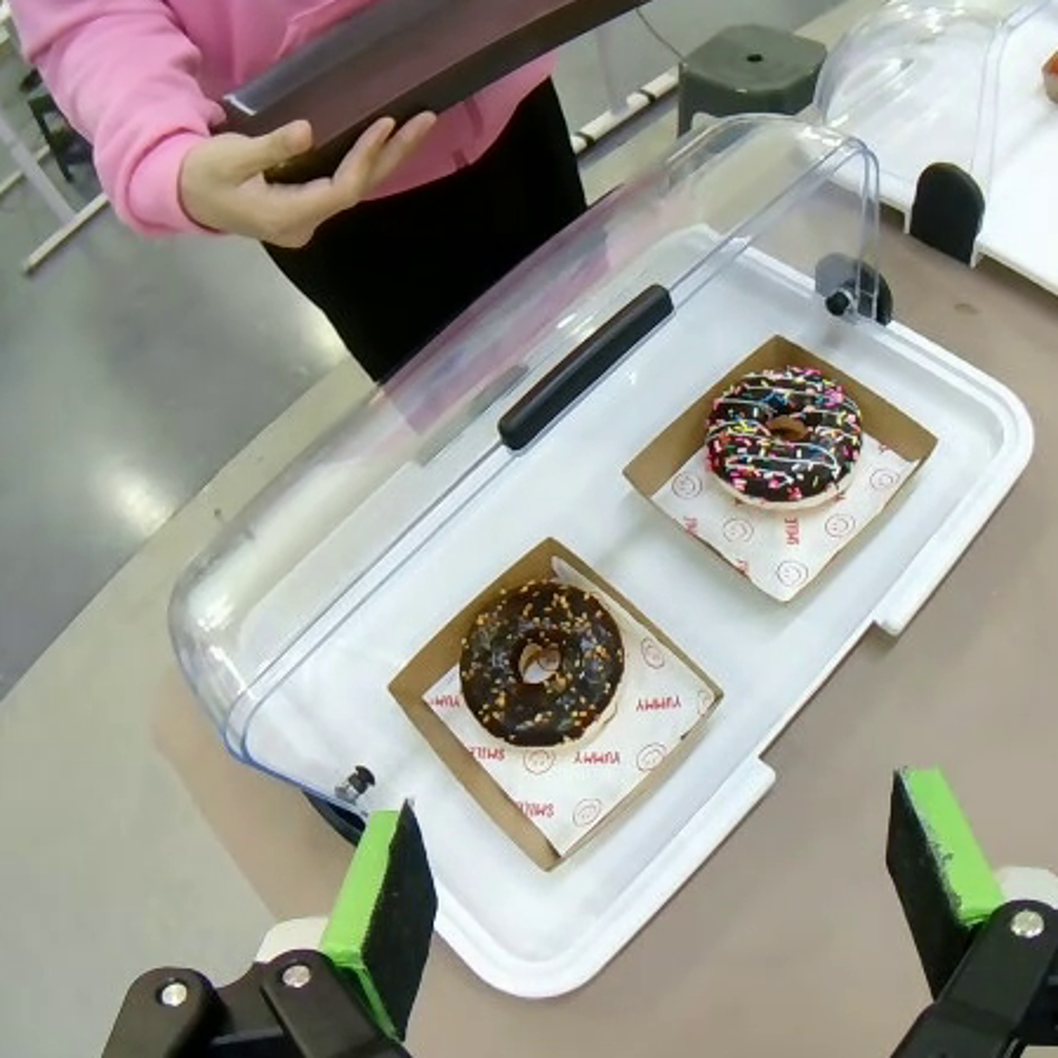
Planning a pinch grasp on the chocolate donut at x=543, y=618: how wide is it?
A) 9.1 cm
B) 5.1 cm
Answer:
A
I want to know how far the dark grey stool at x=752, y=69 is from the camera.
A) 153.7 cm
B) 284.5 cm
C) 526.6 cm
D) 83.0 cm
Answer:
A
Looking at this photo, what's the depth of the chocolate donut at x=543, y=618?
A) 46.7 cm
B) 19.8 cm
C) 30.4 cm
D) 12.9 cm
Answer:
A
